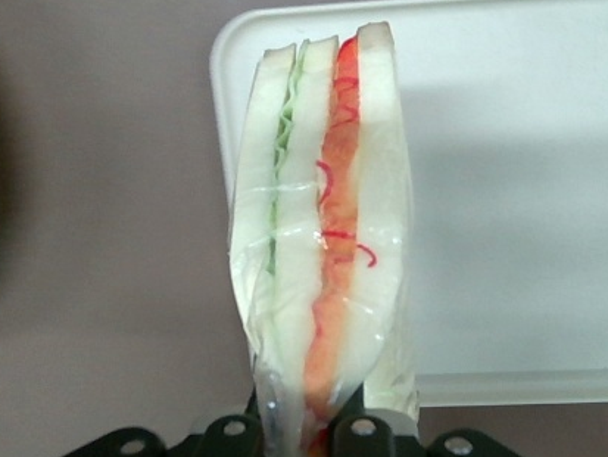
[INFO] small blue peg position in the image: Not in view.
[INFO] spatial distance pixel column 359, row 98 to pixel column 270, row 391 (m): 0.09
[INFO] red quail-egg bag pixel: Not in this picture.
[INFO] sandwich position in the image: column 323, row 243
